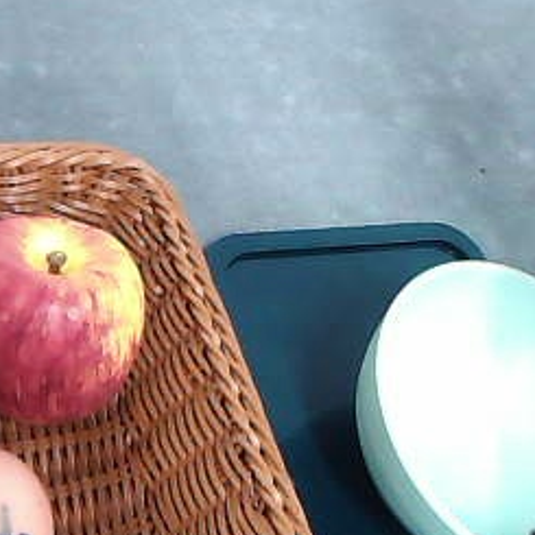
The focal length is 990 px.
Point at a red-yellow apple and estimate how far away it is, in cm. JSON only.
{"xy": [49, 289], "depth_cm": 33.9}
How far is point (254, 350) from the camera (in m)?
0.46
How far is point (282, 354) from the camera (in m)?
0.46
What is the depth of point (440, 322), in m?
0.46
